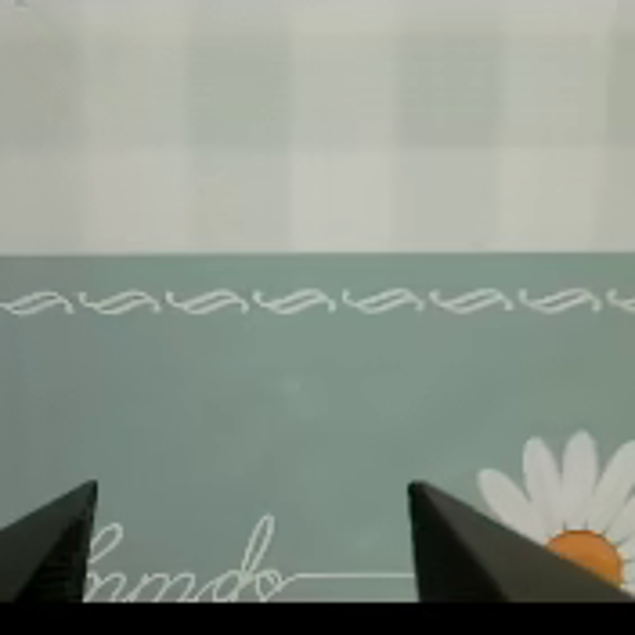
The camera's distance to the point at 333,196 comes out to 0.34 metres.
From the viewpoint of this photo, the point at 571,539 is 0.37 metres away.
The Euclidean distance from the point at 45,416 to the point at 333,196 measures 0.15 metres.
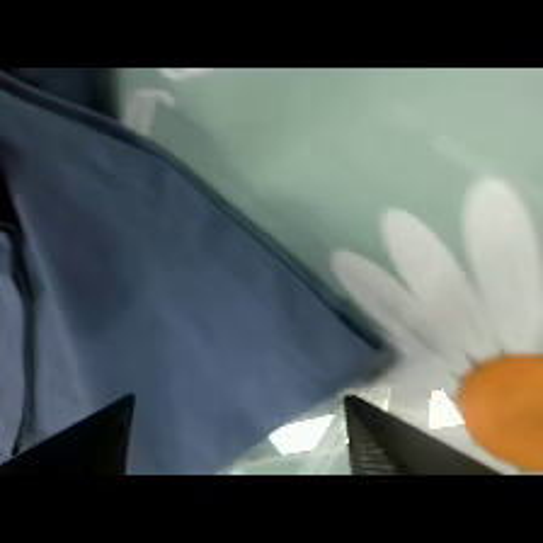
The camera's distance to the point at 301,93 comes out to 0.14 metres.
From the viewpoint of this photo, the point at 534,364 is 0.15 metres away.
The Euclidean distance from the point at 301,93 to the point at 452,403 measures 0.10 metres.
